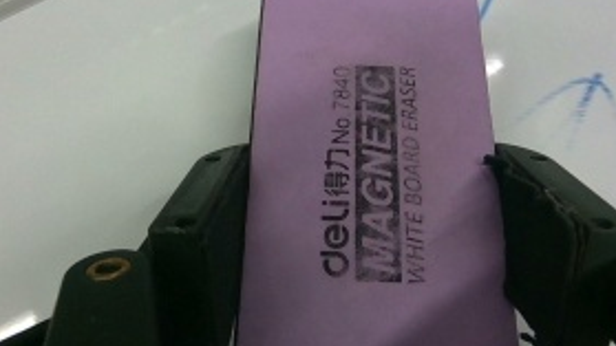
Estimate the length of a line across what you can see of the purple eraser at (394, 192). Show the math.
Physical size ≈ 4.4 cm
Edge pixels: (250, 192), (495, 192)
Apparent size = 495 - 250 = 245 px
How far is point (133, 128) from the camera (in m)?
0.137
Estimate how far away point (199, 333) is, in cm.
7.2
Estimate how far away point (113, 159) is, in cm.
13.4
